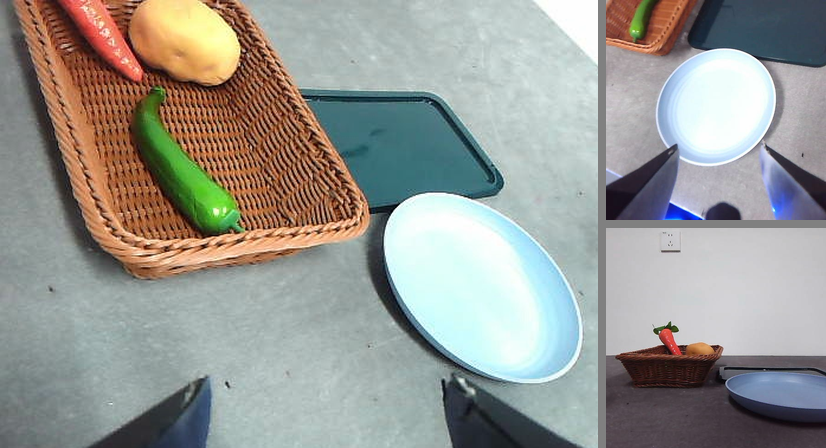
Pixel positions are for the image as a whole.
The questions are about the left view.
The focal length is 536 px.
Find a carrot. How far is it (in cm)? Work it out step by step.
Location: (102, 36)
Endpoints: (92, 46), (117, 27)
Size in pixels = √((117 - 92)² + (46 - 27)²) = 31 px
Physical size ≈ 2.5 cm
Distance = focal length · physical size / size in pixels = 536 · 2.5 / 31 = 43.2 cm
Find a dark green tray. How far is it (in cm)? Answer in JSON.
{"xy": [404, 144], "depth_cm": 58.5}
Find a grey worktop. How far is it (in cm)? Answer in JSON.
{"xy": [299, 379], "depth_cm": 36.7}
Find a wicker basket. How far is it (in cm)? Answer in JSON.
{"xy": [197, 124], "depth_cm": 45.5}
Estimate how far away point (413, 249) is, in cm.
49.0
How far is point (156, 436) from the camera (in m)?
0.098
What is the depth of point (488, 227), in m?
0.540
